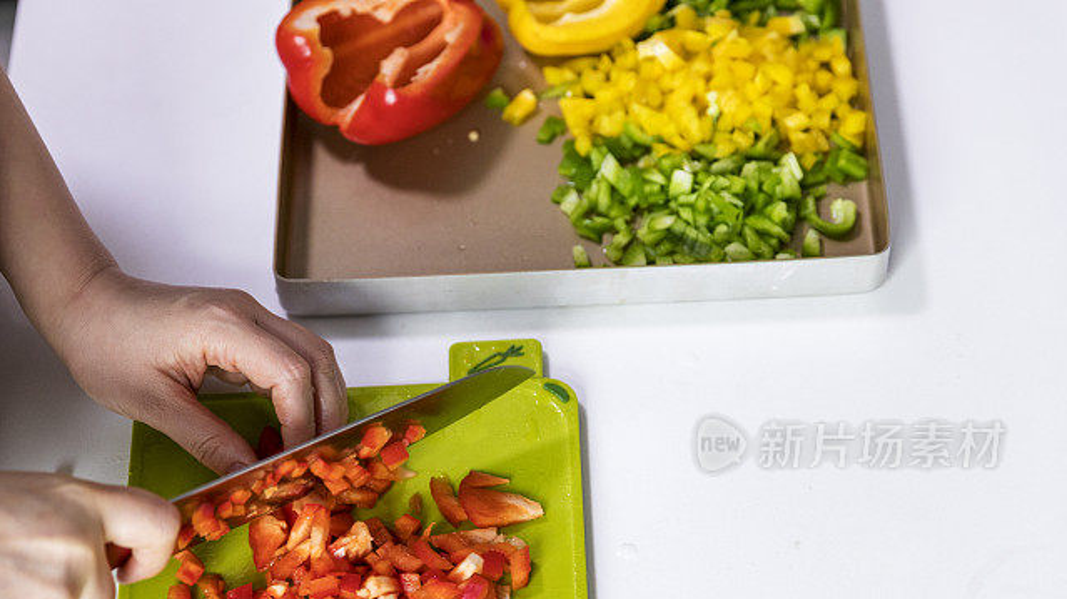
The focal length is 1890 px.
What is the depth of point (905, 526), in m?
0.80
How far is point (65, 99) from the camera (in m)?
0.96
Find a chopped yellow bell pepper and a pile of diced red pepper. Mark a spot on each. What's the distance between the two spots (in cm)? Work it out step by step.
Chopped yellow bell pepper: pixel (712, 84), depth ≈ 88.0 cm
Pile of diced red pepper: pixel (371, 596), depth ≈ 76.8 cm
Offset across the image ≈ 27.8 cm
Depth offset = 88.0 − 76.8 = 11.2 cm
Straight-line distance = √(offset across the image² + depth offset²) = √(27.8² + 11.2²) = 30.0 cm
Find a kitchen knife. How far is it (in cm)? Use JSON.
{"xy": [346, 436], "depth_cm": 75.7}
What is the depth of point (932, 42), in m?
0.94
